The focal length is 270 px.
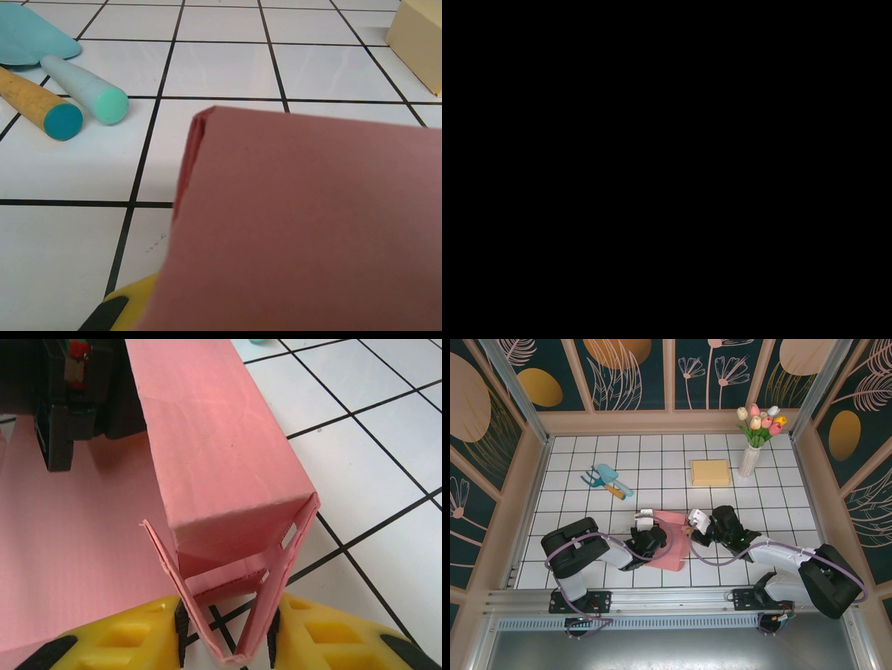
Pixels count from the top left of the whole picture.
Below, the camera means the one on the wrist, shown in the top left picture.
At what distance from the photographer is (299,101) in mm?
216

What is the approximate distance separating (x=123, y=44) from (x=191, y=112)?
0.434 ft

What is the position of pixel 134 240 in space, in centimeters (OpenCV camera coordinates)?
(-4.2, 3.7, 13.6)

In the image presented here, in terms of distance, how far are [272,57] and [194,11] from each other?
0.462ft

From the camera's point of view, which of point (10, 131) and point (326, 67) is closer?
point (10, 131)

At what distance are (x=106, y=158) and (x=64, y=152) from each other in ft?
0.092

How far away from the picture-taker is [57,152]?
0.175 metres

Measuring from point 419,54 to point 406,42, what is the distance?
2.5 cm

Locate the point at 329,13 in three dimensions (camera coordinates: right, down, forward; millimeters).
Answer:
(137, -193, 340)

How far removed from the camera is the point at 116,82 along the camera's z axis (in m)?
0.229

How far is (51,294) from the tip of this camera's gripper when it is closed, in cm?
8.3

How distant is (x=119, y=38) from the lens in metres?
0.284

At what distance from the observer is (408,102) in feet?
0.718

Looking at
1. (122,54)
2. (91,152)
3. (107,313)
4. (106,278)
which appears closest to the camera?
(107,313)

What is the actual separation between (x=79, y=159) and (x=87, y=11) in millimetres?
254

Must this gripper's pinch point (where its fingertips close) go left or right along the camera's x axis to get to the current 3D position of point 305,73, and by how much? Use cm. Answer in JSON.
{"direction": "right", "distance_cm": 7.6}

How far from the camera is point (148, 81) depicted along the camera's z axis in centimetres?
23.1

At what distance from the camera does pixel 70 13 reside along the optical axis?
325mm

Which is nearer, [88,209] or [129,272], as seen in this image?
[129,272]

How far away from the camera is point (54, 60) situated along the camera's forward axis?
0.218 metres

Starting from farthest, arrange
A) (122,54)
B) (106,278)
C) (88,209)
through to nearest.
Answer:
1. (122,54)
2. (88,209)
3. (106,278)

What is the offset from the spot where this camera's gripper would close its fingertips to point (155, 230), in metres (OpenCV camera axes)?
(-0.034, -0.002, 0.047)

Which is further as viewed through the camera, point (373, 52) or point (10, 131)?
point (373, 52)

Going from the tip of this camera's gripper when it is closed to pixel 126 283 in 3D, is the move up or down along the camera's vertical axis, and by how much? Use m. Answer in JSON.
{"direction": "down", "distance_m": 0.019}

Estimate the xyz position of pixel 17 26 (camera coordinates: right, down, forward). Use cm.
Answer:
(-18.4, -12.9, 24.8)

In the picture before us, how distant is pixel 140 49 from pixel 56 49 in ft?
0.246

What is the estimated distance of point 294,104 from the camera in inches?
8.42
